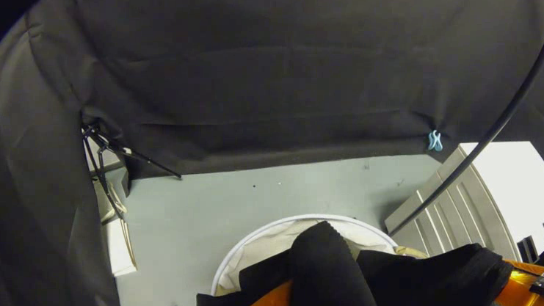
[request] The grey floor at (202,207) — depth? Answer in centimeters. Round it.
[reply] 97
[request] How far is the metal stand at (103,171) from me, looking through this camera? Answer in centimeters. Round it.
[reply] 84
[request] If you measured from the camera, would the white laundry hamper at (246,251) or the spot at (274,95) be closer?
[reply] white laundry hamper at (246,251)
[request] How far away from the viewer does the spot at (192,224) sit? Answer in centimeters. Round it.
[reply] 91
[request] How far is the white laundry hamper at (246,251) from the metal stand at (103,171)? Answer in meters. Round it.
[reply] 0.83
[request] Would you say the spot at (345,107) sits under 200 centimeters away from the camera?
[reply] yes
